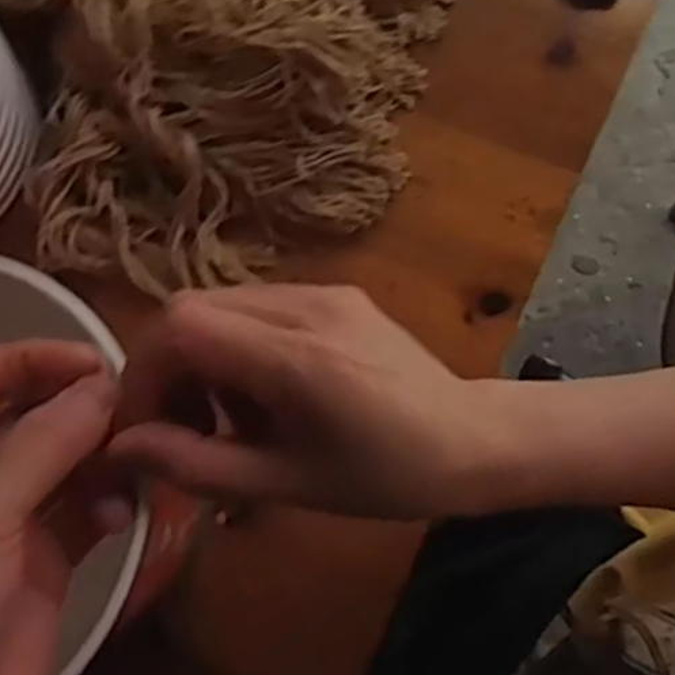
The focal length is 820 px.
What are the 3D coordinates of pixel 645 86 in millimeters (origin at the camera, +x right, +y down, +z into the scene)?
(444, -362, 1117)

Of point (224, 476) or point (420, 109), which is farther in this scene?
point (420, 109)

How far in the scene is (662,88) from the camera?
1.125 m

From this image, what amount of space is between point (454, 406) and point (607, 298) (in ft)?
2.813

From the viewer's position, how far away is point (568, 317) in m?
1.067

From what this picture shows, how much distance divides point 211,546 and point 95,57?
0.778 ft

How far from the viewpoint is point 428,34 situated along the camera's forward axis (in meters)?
0.434

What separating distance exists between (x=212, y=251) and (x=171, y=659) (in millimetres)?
184

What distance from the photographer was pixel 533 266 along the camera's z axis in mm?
406

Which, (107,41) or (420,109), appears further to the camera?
(420,109)

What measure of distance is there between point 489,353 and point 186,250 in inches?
6.30

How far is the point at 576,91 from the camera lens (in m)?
0.428

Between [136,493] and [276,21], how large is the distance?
232 mm

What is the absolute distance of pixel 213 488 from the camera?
10.26 inches

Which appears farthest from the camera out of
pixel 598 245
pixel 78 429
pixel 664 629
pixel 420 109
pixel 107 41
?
pixel 598 245

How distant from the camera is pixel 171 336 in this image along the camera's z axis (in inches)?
9.78

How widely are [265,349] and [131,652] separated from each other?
0.655 ft

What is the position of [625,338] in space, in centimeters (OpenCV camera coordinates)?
(38.5, 0.2, 107.0)

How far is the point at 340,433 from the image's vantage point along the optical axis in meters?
0.255

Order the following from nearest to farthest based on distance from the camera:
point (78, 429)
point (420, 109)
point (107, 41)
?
point (78, 429)
point (107, 41)
point (420, 109)

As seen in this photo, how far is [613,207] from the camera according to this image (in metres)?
1.109

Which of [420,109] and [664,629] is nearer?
[664,629]

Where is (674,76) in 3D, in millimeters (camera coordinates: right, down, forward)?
(493, -381, 1130)
